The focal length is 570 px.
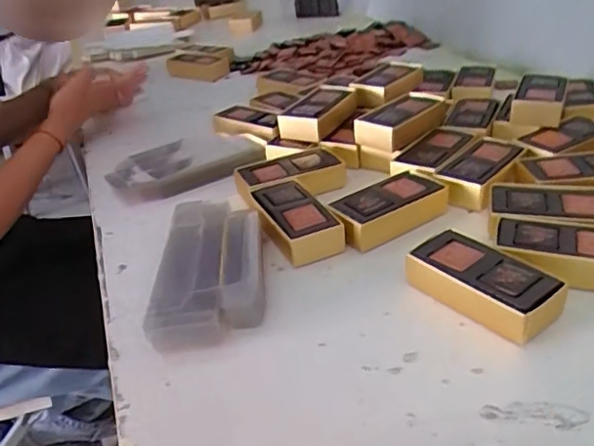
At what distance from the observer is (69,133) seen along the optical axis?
92.2 cm

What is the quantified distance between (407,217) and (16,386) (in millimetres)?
606

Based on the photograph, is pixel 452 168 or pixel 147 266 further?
pixel 452 168

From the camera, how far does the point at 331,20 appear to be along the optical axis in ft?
4.291

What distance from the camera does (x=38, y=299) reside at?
809mm

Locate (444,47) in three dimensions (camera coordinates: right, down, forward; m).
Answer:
(0.271, -0.323, 1.055)

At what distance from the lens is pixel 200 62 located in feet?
3.384

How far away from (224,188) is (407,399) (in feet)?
1.110

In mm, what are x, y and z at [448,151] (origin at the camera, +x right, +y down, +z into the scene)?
(168, -79, 633)

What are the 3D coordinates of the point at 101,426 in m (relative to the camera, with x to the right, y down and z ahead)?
(-0.372, 0.387, 1.089)

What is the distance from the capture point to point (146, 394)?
1.349 feet

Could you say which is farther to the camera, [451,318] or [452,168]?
[452,168]

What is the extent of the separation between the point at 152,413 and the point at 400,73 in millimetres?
566

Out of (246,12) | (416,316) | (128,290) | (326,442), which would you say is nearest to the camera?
(326,442)

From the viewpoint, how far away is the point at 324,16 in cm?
128.4

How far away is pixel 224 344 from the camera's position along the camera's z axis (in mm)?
440

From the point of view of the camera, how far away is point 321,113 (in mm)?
679

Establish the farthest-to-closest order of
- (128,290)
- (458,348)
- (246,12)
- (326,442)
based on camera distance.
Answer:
(246,12) → (128,290) → (458,348) → (326,442)

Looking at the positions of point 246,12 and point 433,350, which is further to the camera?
point 246,12

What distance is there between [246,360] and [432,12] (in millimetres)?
1084

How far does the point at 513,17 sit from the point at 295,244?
70.8cm

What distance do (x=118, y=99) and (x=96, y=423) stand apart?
61.4 centimetres

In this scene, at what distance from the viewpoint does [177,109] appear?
2.960 feet
